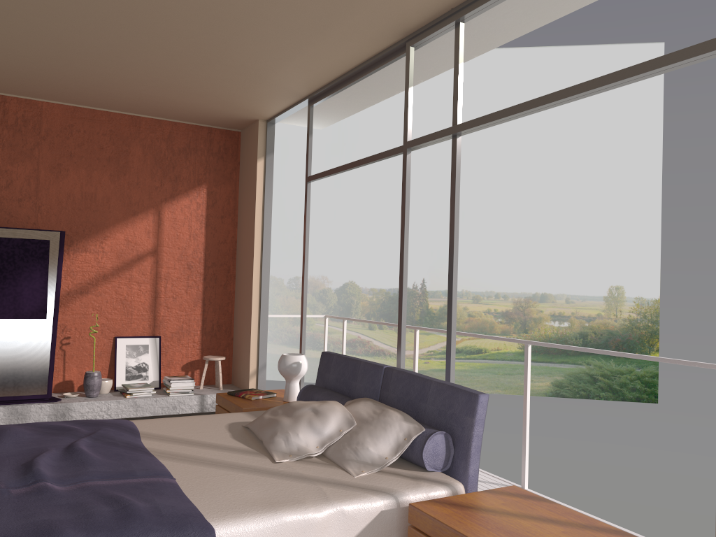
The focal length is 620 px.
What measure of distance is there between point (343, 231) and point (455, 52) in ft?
65.1

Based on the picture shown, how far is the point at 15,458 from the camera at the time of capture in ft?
9.16

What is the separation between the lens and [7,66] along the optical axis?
5158 millimetres

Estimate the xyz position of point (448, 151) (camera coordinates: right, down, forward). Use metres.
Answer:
(3.37, -4.36, 23.10)

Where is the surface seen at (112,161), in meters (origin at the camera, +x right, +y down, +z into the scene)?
(-2.54, -1.10, 6.41)

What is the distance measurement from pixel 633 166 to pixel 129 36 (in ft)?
68.8

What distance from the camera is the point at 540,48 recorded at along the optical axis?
22631 millimetres

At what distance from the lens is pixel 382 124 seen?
929 inches

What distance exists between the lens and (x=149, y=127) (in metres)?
6.60

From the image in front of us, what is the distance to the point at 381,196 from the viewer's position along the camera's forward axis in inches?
925

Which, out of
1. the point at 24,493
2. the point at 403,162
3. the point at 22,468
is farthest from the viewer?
the point at 403,162

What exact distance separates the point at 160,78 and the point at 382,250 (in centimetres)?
1829

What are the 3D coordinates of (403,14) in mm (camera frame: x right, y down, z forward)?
(291, -1617, 3945)

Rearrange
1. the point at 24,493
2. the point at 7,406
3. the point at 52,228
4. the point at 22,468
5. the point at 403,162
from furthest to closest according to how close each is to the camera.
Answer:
the point at 52,228 > the point at 7,406 > the point at 403,162 > the point at 22,468 > the point at 24,493

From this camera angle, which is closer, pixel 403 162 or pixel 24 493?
pixel 24 493

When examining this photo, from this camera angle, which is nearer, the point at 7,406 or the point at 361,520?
the point at 361,520

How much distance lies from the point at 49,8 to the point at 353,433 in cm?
333

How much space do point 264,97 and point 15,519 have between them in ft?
14.6

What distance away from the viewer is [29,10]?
4.07 meters

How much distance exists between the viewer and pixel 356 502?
248 cm

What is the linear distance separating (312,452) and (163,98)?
4.20 metres

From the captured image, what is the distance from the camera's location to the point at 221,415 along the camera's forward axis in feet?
13.0

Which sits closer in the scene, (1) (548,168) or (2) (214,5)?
(2) (214,5)
